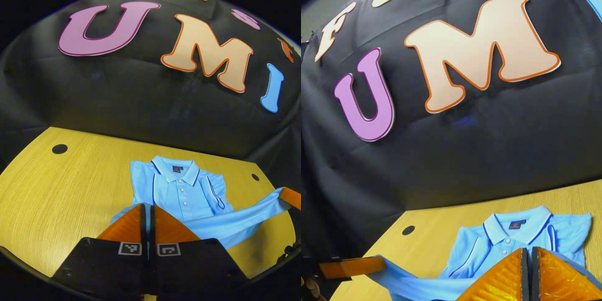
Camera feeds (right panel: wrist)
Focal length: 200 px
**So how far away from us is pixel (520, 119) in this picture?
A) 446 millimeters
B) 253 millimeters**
A) 446 millimeters

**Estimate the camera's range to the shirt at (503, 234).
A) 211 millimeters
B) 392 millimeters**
B) 392 millimeters

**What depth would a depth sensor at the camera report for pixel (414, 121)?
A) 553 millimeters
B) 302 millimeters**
A) 553 millimeters

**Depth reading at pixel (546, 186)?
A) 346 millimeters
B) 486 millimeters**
B) 486 millimeters

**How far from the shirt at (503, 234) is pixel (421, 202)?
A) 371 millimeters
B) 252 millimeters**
A) 371 millimeters

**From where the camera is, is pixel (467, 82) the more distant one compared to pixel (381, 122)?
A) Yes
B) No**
B) No

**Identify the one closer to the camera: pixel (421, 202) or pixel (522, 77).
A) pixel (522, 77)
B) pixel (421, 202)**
A) pixel (522, 77)

